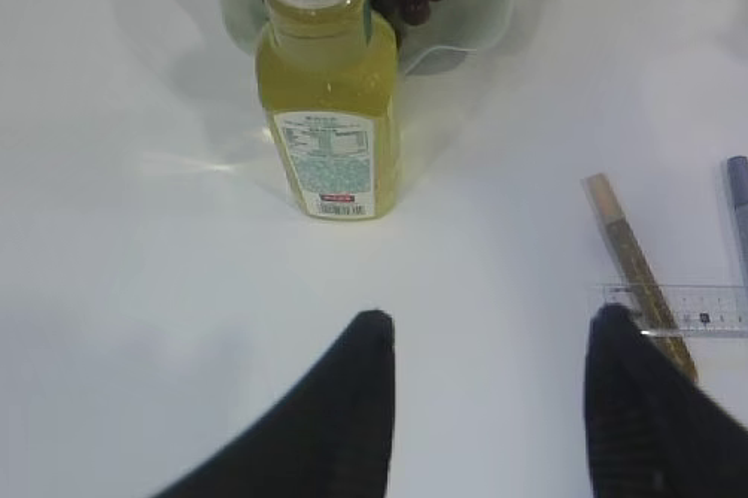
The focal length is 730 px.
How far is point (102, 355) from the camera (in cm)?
38.4
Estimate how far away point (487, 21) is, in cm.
45.3
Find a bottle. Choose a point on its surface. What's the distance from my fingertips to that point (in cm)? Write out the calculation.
Where the fingertips would meet: pixel (491, 359), depth ≈ 12.0 cm
Bottle: pixel (325, 60), depth ≈ 29.9 cm
Forward = object depth - fingertip depth = 29.9 - 12.0 = 17.9 cm
Right of the fingertips ≈ -6.4 cm
Down from the fingertips ≈ -7.5 cm
Distance = √(forward² + right² + down²) = √(17.9² + (-6.4)² + (-7.5)²) = 20.4 cm
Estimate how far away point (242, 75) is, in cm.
46.8
